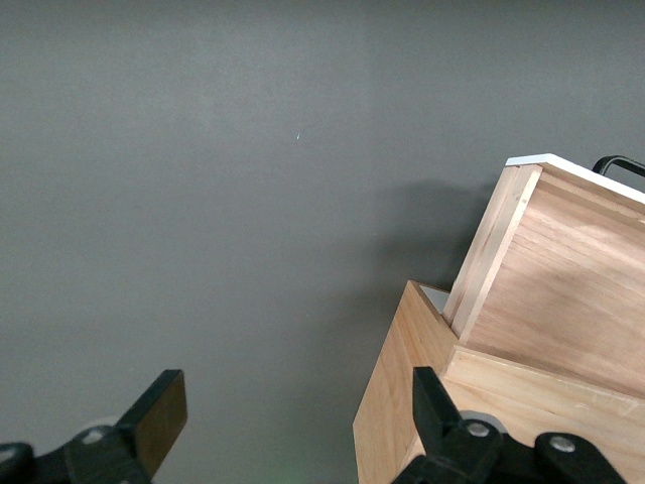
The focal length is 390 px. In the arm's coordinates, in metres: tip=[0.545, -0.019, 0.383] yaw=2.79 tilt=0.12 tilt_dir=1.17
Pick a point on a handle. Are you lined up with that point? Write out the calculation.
Handle: pixel (623, 161)
Where the gripper would land: (319, 232)
Gap right in the picture ≈ 0.314 m
Gap up in the picture ≈ 0.092 m
Picture right, in the arm's axes = (cos(yaw), sin(yaw)) = (cos(2.79), sin(2.79)) = (-0.939, 0.344)
Picture up, in the arm's axes = (-sin(yaw), cos(yaw)) = (-0.344, -0.939)
Move = gap right × picture right + gap up × picture up = 0.314 × (-0.939, 0.344) + 0.092 × (-0.344, -0.939) = (-0.326, 0.022) m
New position = tip + move = (0.545, -0.019) + (-0.326, 0.022) = (0.219, 0.003) m
Length of the move = √((-0.326)² + 0.022²) = 0.327 m
Lined up (within 0.02 m)? 0.327 ≥ 0.02, so no
